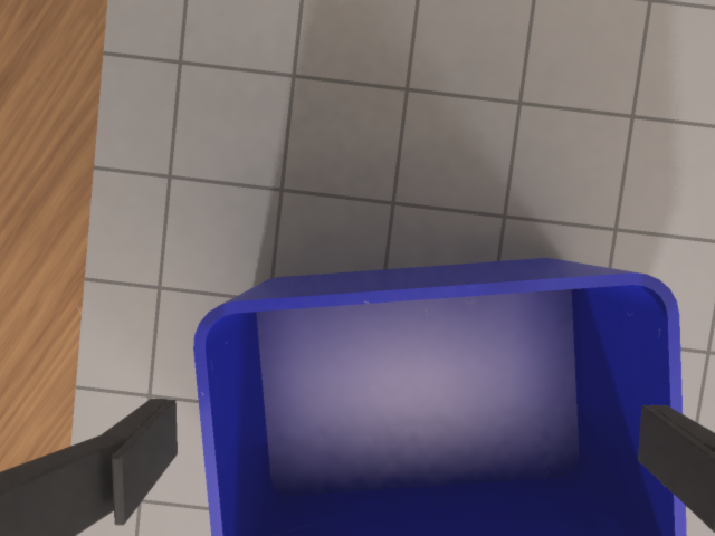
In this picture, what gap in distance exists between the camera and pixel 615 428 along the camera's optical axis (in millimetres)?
183

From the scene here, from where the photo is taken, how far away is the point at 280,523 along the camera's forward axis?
0.658 feet

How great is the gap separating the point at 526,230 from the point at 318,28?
110mm

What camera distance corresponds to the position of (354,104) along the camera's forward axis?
213 millimetres

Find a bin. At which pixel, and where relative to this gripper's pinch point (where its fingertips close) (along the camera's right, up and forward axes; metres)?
[439,402], offset (0.020, -0.015, 0.088)

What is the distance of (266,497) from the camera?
8.19 inches

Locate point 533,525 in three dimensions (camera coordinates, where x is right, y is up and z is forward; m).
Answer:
(0.059, -0.086, 0.187)

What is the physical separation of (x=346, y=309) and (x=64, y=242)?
0.371 ft

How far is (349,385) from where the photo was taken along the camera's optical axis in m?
0.218

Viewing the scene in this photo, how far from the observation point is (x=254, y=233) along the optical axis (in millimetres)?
217

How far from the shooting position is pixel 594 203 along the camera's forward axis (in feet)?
0.703

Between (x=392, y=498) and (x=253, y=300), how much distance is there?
0.365 feet

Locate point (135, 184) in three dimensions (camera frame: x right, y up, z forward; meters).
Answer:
(-0.085, 0.032, 0.216)

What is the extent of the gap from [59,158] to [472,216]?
16.0 centimetres

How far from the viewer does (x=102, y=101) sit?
0.214m
